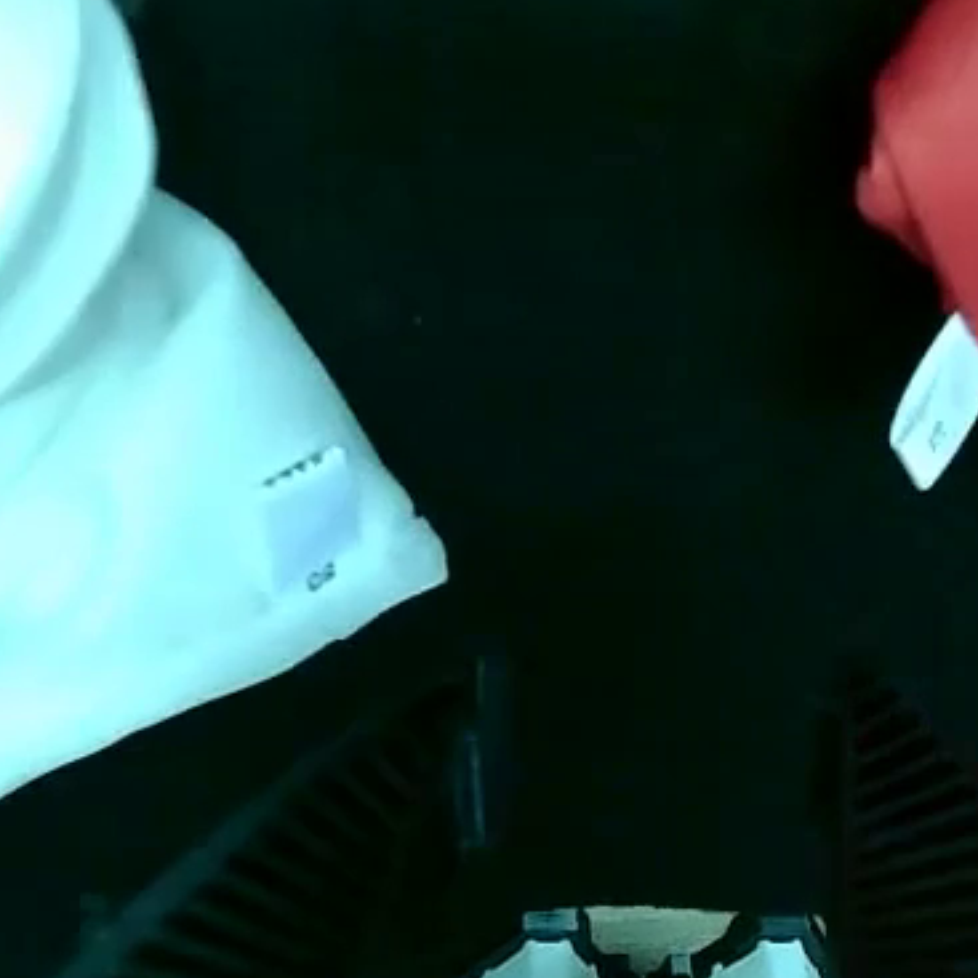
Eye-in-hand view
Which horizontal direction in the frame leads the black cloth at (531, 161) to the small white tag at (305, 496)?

Left.

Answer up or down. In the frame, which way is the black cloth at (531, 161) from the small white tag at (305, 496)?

Up.

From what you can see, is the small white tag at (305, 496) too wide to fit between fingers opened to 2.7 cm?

No.

